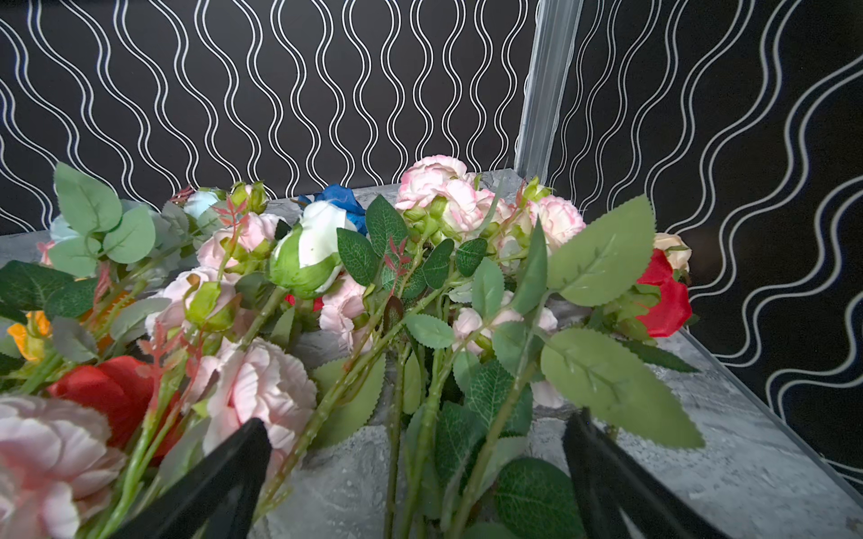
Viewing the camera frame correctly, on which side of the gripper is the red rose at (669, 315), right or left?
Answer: Right.
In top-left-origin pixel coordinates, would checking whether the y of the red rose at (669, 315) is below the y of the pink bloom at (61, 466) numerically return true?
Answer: Yes.
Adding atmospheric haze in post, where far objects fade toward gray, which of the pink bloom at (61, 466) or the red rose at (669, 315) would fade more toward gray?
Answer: The red rose.
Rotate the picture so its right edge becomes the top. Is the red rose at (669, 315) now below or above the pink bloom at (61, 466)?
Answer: Above.
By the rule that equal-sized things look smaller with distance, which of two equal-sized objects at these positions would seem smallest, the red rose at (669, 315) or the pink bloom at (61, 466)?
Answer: The red rose.
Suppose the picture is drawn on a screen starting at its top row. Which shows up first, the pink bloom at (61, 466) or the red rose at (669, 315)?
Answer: The red rose.
